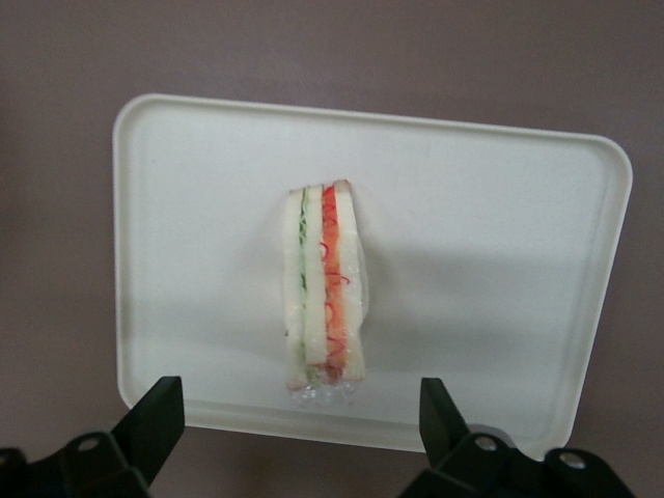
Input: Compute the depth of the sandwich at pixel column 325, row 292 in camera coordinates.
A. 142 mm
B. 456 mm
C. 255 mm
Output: C.
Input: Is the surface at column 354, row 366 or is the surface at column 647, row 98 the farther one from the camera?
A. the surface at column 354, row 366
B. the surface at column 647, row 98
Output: B.
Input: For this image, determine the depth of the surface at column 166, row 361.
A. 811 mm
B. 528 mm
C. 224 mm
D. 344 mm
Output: D.
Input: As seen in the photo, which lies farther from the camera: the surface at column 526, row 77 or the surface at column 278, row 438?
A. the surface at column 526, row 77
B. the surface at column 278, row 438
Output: B.
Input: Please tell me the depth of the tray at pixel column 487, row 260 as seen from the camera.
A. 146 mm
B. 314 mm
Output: B.
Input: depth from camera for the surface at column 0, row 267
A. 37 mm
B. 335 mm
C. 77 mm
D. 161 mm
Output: B.
